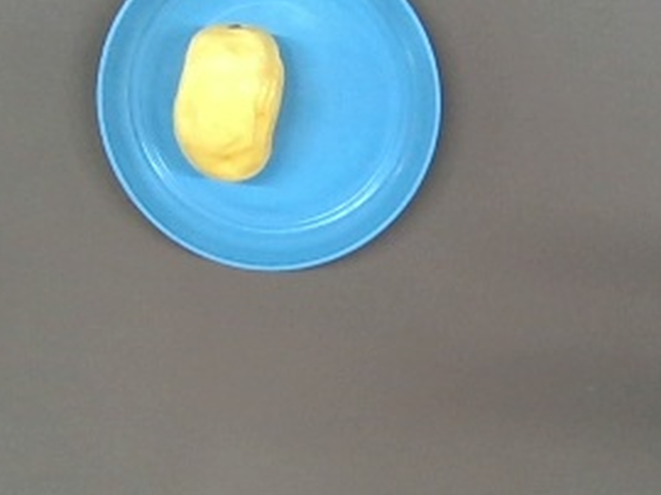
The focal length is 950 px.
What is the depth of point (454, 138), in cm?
57.7
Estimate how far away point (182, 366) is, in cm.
61.5
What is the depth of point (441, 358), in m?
0.615
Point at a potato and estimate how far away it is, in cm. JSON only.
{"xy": [231, 104], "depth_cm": 51.8}
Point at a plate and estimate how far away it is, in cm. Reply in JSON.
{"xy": [363, 109], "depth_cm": 56.7}
